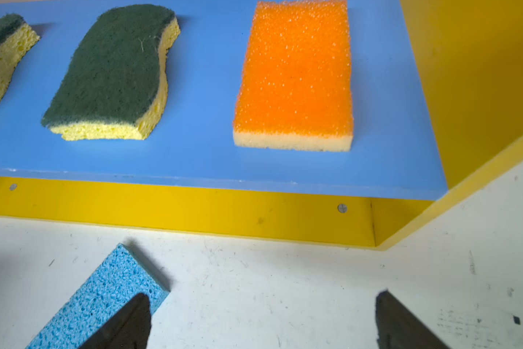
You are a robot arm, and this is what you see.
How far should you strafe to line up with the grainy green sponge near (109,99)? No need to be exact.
Roughly 4 in left for the grainy green sponge near (109,99).

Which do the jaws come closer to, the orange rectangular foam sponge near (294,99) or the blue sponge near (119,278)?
That's the orange rectangular foam sponge.

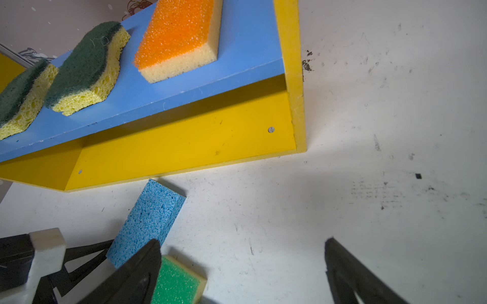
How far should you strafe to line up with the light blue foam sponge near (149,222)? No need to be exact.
Roughly 5 in left for the light blue foam sponge near (149,222).

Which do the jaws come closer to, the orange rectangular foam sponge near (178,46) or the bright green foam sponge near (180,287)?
That's the orange rectangular foam sponge.

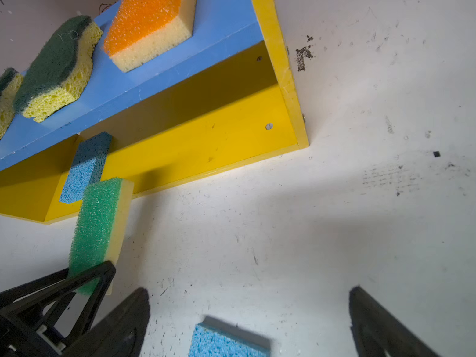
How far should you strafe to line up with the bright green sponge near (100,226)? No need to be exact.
Roughly 6 in left for the bright green sponge near (100,226).

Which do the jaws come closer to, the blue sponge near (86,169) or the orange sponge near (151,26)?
That's the orange sponge.

